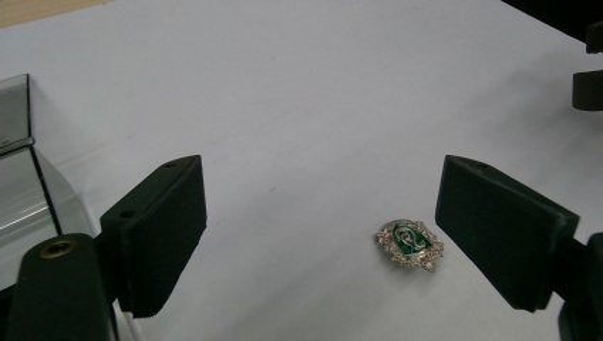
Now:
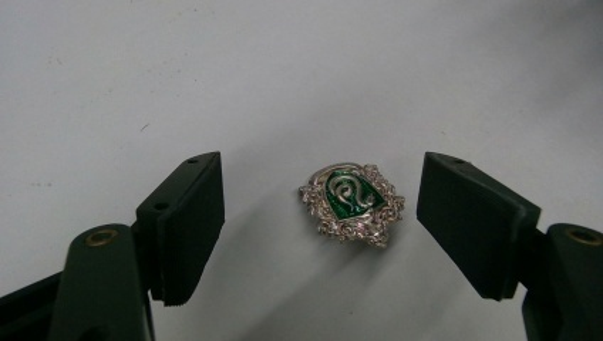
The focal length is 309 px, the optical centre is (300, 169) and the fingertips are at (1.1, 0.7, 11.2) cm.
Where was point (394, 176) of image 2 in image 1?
[435, 230]
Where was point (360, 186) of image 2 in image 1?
[415, 235]
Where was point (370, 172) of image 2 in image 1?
[420, 226]
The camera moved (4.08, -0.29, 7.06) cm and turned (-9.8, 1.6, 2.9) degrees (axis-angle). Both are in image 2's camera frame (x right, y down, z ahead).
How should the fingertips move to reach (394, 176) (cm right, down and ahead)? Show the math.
Same point in image 1: (435, 230)
Lens distortion: small
Corrected for the turn = (435, 230) rotated by (9.8, -1.6, -2.9) degrees = (424, 170)
Shift in x = 424 - 394 = 30 px
Pixels from centre = 424 - 300 = 124 px
Depth = (focal length × move right - pixels from centre × move ahead) / shift = (309 × 4.08 - 124 × 7.06) / 30 = (1260.72 - 875.44) / 30 = 385.28 / 30 = 12.8 cm
Right of the camera = (x - centre x) × depth / focal length = (394 - 300) × 12.8 / 309 = 3.9 cm
Down from the camera = (y - centre y) × depth / focal length = (176 - 169) × 12.8 / 309 = 0.3 cm
Offset = (right, down, depth) - fingertips = (3.9, 0.3, 12.8) - (1.1, 0.7, 11.2) = (2.8, -0.4, 1.6) cm
Between the fingers? no
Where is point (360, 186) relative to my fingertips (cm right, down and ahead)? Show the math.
Same point in image 1: (415, 235)
Lens distortion: small
Corrected for the turn = (415, 235) rotated by (9.8, -1.6, -2.9) degrees = (405, 175)
Shift in x = 405 - 360 = 45 px
Pixels from centre = 405 - 300 = 105 px
Depth = (focal length × move right - pixels from centre × move ahead) / shift = (309 × 4.08 - 105 × 7.06) / 45 = (1260.72 - 741.3) / 45 = 519.42 / 45 = 11.5 cm
Right of the camera = (x - centre x) × depth / focal length = (360 - 300) × 11.5 / 309 = 2.2 cm
Down from the camera = (y - centre y) × depth / focal length = (186 - 169) × 11.5 / 309 = 0.6 cm
Offset = (right, down, depth) - fingertips = (2.2, 0.6, 11.5) - (1.1, 0.7, 11.2) = (1.1, -0.1, 0.3) cm
Between the fingers? yes
